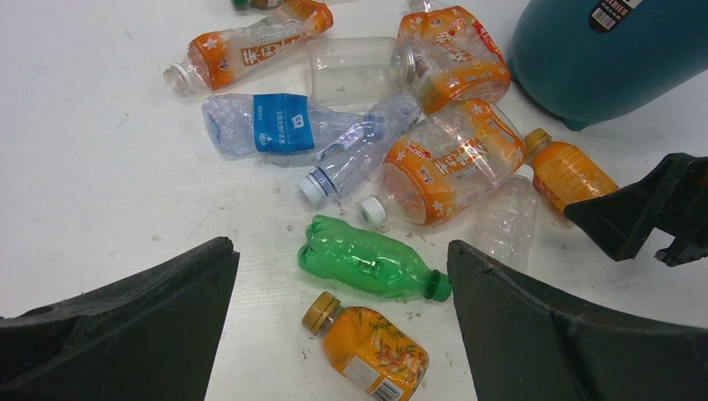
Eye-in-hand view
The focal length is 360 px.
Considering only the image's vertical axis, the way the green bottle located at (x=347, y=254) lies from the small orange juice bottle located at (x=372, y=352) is up.
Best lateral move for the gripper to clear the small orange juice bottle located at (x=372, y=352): left.
